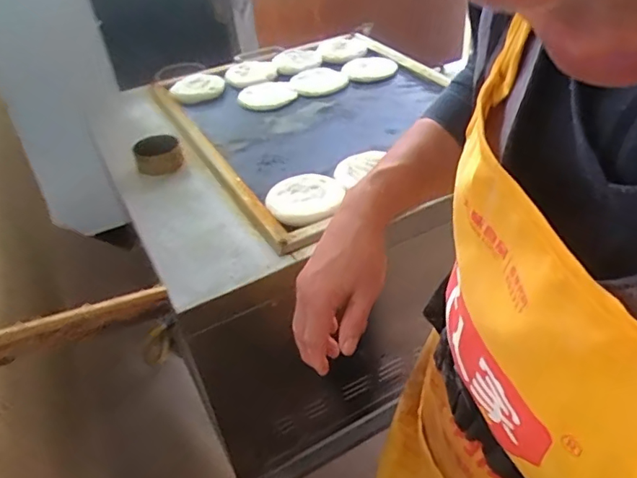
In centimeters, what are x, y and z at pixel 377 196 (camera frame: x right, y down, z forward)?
(5.5, -4.0, 48.3)

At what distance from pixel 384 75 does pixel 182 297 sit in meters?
0.81

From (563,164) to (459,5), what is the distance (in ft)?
9.01

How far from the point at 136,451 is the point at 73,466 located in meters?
0.17

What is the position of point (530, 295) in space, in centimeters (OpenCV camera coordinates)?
(10.1, 2.7, 24.5)

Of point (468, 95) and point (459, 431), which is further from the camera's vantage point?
point (468, 95)

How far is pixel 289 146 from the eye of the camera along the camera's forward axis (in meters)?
1.04

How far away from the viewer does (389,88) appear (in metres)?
1.21

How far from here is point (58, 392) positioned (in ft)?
3.25

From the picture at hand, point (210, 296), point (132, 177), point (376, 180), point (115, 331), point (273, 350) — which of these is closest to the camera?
point (376, 180)

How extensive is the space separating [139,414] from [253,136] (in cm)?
67.1

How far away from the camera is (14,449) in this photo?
0.92 metres

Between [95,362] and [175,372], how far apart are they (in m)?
0.26

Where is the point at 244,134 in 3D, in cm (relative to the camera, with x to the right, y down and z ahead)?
(-15.2, -21.5, 109.2)

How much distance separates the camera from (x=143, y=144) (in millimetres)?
985

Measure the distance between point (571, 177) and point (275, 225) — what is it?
0.61 metres

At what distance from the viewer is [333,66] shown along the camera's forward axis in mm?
1335

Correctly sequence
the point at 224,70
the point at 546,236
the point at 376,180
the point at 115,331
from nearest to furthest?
the point at 546,236, the point at 376,180, the point at 115,331, the point at 224,70

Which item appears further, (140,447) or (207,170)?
(140,447)

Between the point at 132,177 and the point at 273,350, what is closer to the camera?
the point at 273,350

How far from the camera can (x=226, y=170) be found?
0.97 meters

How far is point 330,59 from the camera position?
1364 mm

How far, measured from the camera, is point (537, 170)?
0.809ft
